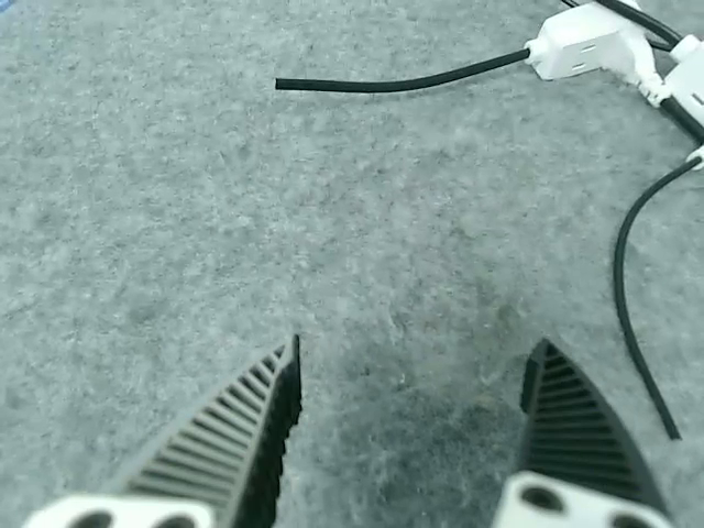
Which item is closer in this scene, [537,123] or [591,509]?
[591,509]

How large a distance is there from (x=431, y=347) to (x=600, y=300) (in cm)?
6.3

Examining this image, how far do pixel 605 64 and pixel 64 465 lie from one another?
249 millimetres

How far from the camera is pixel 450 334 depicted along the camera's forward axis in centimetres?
17.3

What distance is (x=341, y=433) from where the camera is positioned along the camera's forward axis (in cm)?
16.1

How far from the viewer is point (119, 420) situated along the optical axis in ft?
0.527

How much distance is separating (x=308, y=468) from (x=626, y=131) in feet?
0.580

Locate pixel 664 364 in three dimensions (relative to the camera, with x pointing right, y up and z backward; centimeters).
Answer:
(10.9, -3.6, -17.0)

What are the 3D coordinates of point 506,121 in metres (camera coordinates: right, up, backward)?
(0.065, 0.055, -0.201)

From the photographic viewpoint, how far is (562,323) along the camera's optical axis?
0.175 meters

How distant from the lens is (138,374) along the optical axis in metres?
0.166

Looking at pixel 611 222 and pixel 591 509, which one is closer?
pixel 591 509

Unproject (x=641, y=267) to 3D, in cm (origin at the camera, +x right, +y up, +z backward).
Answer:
(10.8, -0.3, -18.2)

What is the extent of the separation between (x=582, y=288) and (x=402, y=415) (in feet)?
0.261

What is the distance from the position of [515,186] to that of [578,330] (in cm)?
5.8

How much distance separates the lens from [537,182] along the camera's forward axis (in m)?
0.193

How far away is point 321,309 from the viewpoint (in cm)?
17.4

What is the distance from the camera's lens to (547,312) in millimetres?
176

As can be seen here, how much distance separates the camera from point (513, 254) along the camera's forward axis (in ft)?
0.601

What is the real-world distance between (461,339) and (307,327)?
0.175ft
